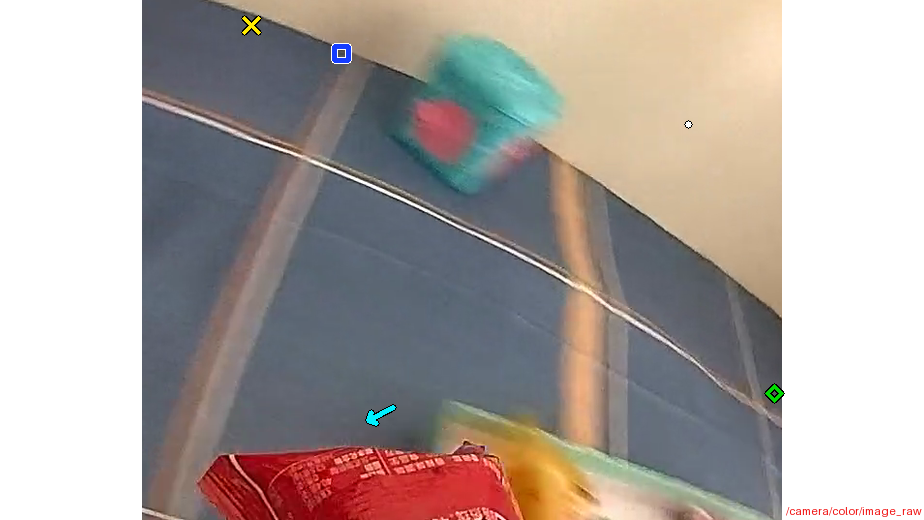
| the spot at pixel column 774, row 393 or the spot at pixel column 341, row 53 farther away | the spot at pixel column 774, row 393 |
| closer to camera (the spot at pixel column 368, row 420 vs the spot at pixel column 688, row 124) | the spot at pixel column 368, row 420 |
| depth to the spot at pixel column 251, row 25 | 42.4 centimetres |
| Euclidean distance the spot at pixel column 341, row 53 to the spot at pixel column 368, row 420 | 31.5 centimetres |
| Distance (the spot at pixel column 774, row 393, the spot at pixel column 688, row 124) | 27.3 centimetres |
